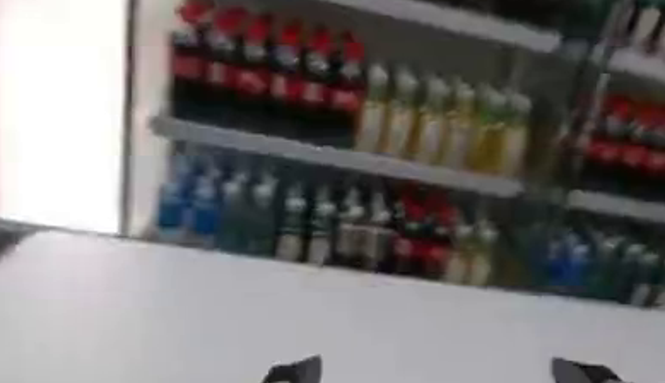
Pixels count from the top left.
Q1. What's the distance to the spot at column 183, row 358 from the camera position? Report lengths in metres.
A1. Around 0.45 m.

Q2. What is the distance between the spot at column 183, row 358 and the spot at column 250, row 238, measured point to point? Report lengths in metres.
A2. approx 0.95 m

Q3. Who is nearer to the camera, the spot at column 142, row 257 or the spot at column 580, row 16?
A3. The nearer one is the spot at column 142, row 257.

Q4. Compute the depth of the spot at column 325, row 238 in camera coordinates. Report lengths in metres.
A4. That's 1.40 m.

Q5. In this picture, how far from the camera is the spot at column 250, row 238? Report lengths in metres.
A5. Somewhere near 1.40 m.

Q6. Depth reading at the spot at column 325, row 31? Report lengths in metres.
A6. Approximately 1.42 m.

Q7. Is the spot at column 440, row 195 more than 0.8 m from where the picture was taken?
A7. Yes

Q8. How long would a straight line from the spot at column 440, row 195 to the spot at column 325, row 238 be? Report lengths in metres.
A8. About 0.34 m, straight-line.

